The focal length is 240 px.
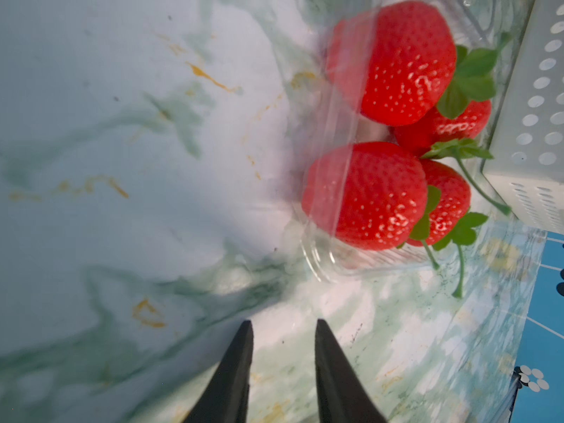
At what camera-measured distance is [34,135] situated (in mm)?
53

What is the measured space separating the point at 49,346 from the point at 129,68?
72 mm

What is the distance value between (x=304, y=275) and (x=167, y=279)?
5.9cm

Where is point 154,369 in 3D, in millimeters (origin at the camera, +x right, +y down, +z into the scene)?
(-43, 49, 81)

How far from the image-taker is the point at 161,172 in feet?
0.227

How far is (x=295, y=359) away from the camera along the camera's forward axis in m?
0.120

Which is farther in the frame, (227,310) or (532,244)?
(532,244)

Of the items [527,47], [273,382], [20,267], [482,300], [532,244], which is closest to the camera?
[20,267]

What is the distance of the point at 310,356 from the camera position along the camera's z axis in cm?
12.7

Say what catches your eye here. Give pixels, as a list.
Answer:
- container [323, 257]

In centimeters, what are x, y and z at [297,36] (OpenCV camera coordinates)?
(0.6, -6.0, 8.4)

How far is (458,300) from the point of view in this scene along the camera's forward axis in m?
0.243

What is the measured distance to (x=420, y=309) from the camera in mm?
194

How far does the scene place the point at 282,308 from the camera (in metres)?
0.109

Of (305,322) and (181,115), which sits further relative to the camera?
(305,322)

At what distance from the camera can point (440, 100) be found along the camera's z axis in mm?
96

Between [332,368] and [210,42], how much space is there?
9.7 centimetres

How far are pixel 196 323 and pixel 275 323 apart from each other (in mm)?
36
